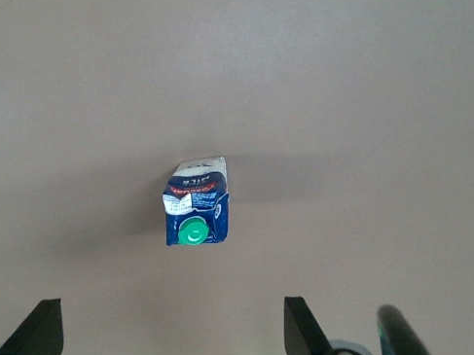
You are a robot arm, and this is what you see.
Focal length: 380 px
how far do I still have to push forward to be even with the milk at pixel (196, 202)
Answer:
10.1 in
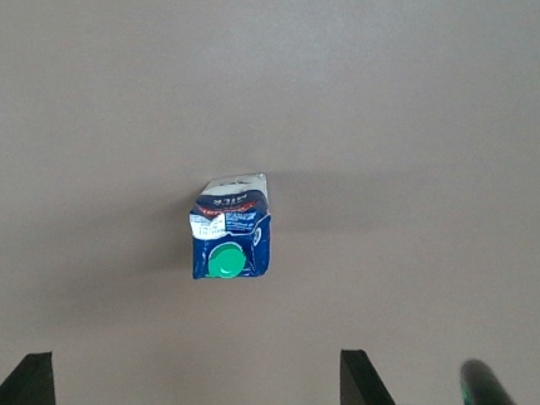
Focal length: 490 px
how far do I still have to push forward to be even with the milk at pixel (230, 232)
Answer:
10.9 in
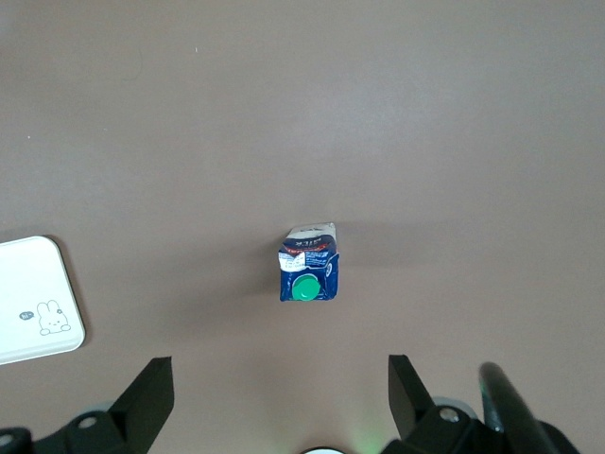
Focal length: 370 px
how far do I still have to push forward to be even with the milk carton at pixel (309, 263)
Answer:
10.9 in
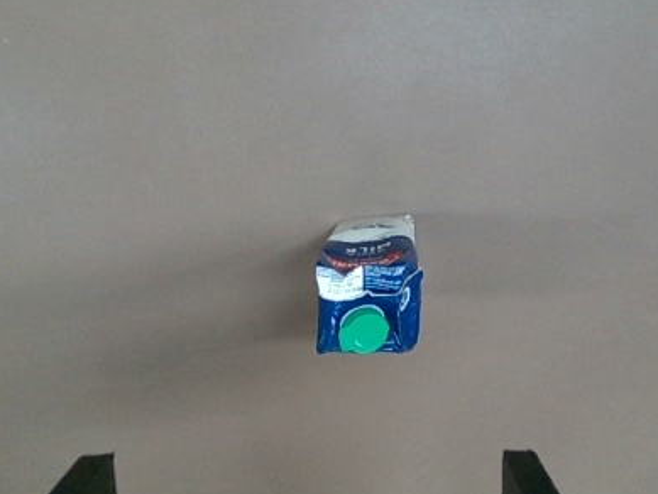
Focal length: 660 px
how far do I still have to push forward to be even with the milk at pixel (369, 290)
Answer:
10.9 in
